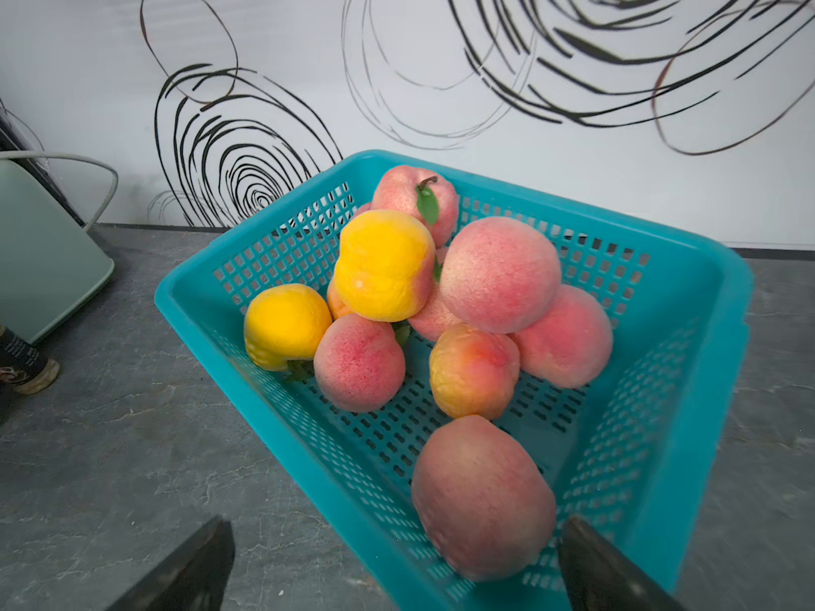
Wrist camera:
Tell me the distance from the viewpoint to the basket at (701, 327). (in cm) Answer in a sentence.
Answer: From the viewpoint of this photo, the basket at (701, 327) is 19.1 cm away.
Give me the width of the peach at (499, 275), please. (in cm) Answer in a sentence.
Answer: The breadth of the peach at (499, 275) is about 6.9 cm.
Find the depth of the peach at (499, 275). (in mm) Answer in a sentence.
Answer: From the viewpoint of this photo, the peach at (499, 275) is 197 mm away.
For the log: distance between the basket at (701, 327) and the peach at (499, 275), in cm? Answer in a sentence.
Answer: As the crow flies, the basket at (701, 327) to the peach at (499, 275) is 11.5 cm.
